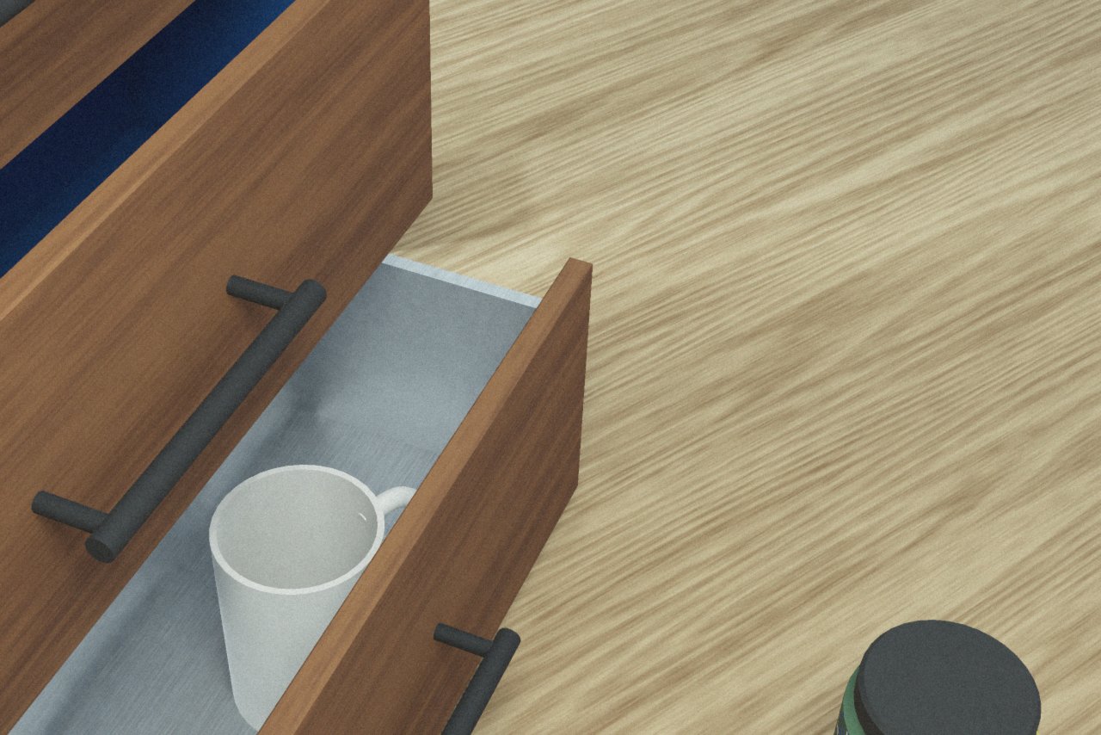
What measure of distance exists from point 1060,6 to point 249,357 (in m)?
0.928

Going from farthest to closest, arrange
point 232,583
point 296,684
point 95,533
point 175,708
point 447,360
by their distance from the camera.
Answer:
point 447,360 > point 175,708 > point 232,583 > point 296,684 > point 95,533

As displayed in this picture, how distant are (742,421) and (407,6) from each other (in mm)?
348

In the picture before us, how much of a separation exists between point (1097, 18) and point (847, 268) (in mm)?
402

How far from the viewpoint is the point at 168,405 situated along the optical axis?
608 millimetres

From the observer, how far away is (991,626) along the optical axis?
2.763 feet

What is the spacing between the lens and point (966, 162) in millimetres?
1146

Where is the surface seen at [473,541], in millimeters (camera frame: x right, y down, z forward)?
(-34, 77, 732)

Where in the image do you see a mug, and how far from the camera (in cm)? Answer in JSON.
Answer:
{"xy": [289, 551], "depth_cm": 77.8}

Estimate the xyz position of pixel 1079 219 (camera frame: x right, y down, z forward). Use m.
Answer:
(0.353, -0.098, 1.102)

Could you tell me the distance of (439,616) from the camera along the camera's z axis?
71.5 cm

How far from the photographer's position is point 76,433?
553 mm

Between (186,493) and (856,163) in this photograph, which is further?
(856,163)

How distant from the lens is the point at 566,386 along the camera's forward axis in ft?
2.649

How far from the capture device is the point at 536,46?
4.060ft

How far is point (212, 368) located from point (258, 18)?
206mm

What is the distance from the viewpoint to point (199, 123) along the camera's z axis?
572 mm
